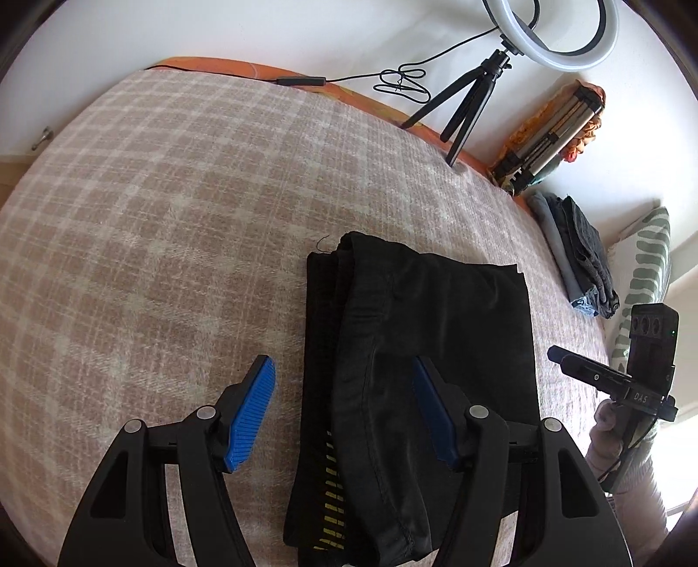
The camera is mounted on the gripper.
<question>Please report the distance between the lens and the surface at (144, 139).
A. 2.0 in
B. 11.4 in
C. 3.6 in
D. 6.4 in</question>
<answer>D</answer>
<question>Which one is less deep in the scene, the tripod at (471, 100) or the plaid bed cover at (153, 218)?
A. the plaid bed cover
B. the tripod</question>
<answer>A</answer>
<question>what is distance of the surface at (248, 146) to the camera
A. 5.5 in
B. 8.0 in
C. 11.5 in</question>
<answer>B</answer>
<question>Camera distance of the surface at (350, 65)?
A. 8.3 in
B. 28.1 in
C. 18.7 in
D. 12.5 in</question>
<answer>D</answer>
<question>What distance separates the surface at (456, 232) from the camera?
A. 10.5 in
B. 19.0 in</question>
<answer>A</answer>
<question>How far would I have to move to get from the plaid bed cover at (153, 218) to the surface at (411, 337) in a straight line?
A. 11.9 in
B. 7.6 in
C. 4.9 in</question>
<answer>B</answer>
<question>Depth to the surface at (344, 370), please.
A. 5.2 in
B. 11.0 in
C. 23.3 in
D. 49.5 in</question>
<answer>A</answer>
